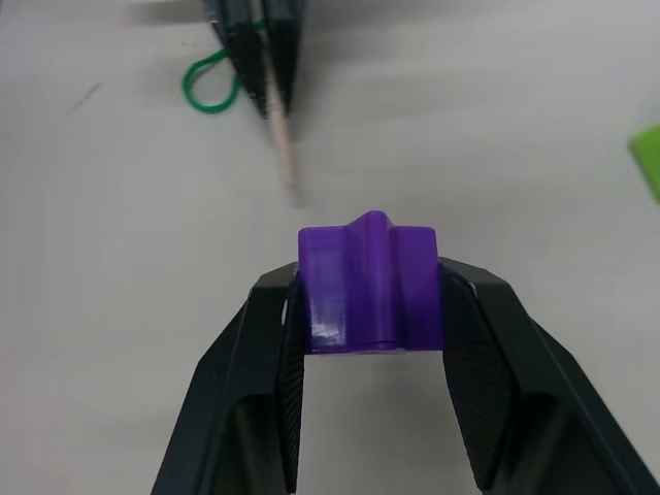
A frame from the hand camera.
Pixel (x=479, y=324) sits 6.8 centimetres from the camera.
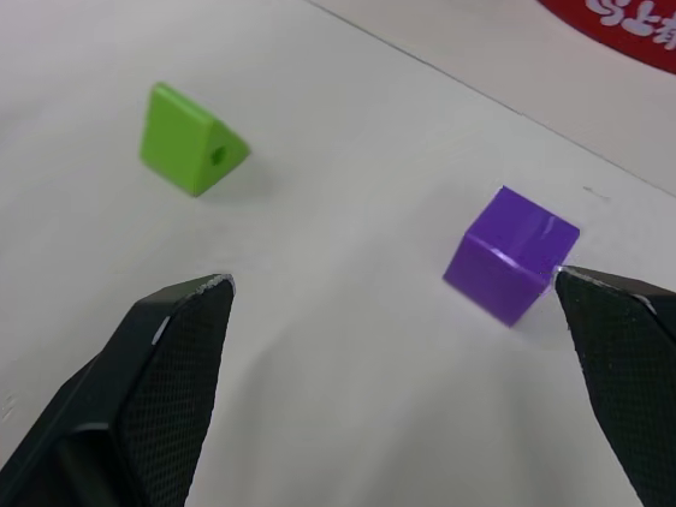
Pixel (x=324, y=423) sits 13.3 centimetres from the camera.
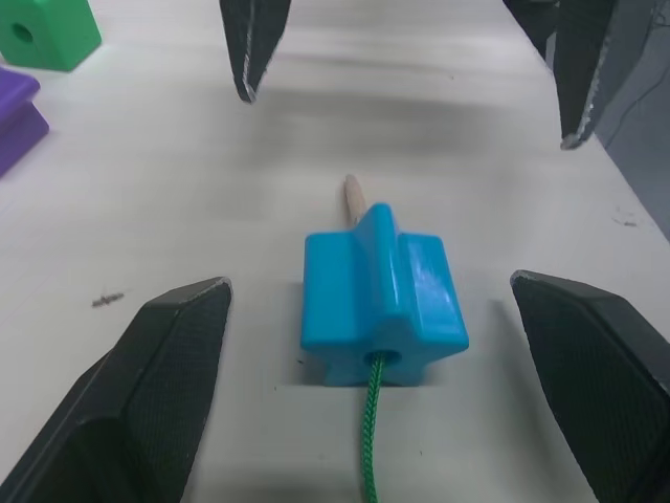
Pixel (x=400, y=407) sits 9.0 centimetres from the camera.
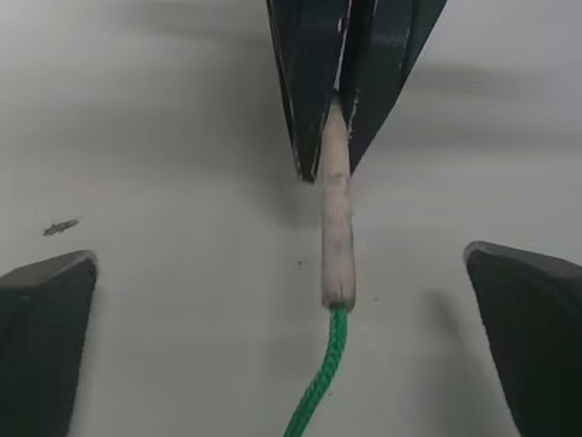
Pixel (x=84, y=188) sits 12.3 centimetres from the camera.
